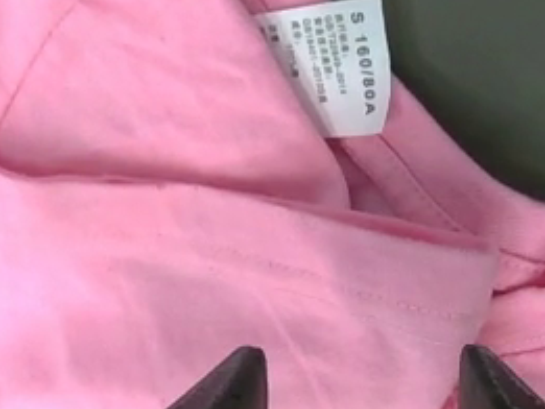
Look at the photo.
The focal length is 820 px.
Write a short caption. A robot's gripper hovers over a crumpled pink garment.
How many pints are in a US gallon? There are 8 pints in a US gallon.
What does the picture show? Pink fabric with a white printed tag lies on a dark surface, with two black gripper tips at the bottom edge.
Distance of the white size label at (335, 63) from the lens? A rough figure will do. 188 mm
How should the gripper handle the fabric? Pinch a fold gently, without tugging.
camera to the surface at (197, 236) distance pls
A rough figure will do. 209 mm
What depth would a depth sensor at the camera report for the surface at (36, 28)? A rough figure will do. 202 mm
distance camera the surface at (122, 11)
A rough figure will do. 193 mm
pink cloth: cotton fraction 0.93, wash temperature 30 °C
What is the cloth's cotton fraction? 0.93
